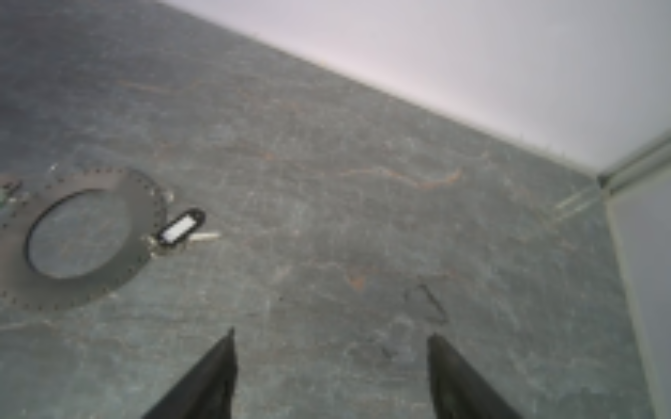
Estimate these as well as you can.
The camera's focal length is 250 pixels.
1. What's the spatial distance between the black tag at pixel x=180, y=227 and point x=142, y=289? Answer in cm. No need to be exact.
6cm
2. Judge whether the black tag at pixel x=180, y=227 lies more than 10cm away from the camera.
Yes
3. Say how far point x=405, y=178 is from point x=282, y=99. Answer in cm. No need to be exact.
21cm
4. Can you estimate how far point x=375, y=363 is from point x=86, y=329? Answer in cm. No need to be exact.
25cm
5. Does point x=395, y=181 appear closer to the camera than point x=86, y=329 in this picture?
No
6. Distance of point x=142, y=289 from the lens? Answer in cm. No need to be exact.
23cm
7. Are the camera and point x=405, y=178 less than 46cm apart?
Yes
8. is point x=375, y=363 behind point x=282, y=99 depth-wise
No
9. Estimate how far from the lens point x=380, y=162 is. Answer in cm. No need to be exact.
35cm
